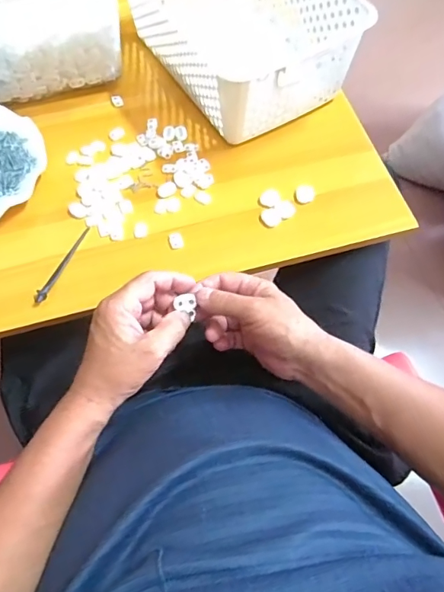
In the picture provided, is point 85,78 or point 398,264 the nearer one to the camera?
point 85,78

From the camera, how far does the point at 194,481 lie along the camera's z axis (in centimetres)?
30.0

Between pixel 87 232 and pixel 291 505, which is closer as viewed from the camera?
pixel 291 505

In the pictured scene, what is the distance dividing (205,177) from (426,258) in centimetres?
74.5

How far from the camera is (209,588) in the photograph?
0.226 meters

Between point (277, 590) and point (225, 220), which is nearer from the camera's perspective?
point (277, 590)

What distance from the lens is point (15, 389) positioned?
526 millimetres

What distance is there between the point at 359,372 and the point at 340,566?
17.2cm

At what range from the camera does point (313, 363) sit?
38.9cm

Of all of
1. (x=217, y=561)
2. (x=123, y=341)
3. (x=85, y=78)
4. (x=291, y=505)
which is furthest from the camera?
(x=85, y=78)

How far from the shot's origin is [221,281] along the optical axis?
440 mm

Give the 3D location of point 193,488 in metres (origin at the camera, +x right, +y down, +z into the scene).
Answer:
(-0.019, 0.127, 0.298)

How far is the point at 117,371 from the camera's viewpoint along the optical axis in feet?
1.202

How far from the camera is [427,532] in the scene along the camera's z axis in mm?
300

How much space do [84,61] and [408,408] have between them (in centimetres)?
54.5

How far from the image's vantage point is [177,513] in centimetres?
28.6

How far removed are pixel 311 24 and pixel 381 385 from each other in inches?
18.70

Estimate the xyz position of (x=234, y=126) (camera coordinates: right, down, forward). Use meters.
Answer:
(0.015, -0.203, 0.535)

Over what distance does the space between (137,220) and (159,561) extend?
0.357 meters

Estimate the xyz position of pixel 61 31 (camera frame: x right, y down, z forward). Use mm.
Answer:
(-191, -314, 527)

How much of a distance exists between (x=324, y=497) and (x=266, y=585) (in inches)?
3.43

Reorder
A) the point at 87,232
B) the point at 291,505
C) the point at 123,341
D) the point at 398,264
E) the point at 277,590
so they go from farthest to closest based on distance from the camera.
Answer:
the point at 398,264 → the point at 87,232 → the point at 123,341 → the point at 291,505 → the point at 277,590

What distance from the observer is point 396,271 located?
44.28 inches
